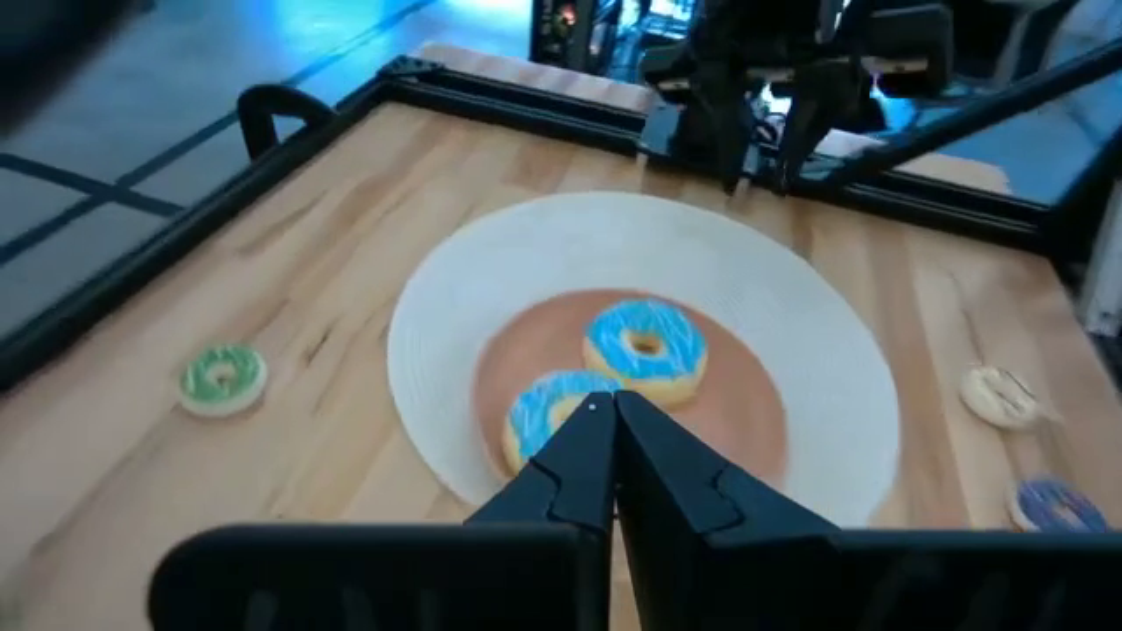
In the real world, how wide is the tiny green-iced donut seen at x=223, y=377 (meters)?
0.05
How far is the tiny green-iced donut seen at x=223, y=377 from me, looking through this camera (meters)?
0.34
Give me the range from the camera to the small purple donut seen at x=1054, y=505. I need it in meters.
0.34
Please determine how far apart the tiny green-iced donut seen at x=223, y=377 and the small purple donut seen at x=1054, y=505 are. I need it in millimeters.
510
